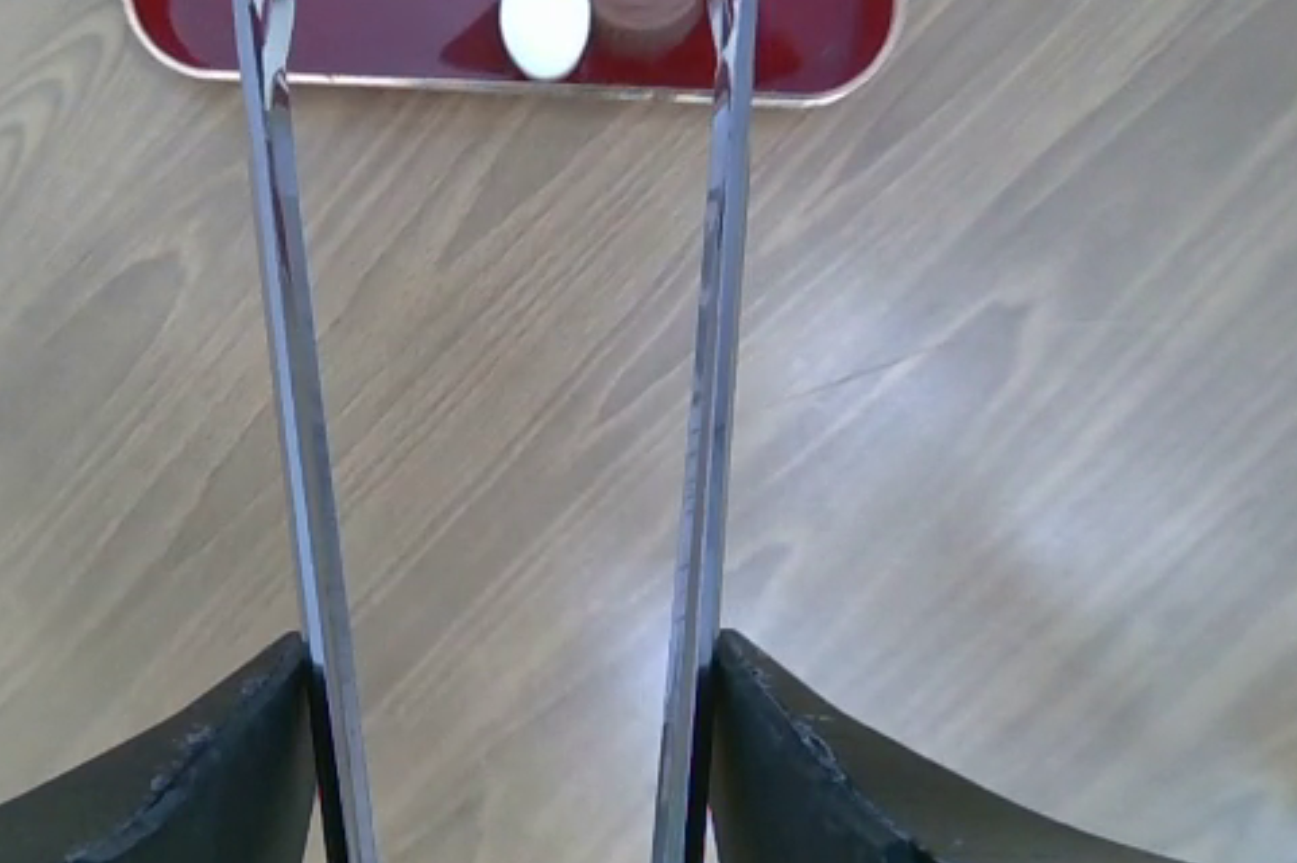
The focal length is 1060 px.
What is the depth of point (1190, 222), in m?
0.333
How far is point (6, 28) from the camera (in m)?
0.351
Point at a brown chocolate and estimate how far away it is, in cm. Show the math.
Pixel: (648, 6)
Edge pixels: (594, 9), (702, 9)
Apparent size = 702 - 594 = 108 px
Actual size ≈ 3.3 cm
Depth = focal length * actual size / apparent size = 1060 * 3.3 / 108 = 32.4 cm
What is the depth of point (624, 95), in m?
0.336
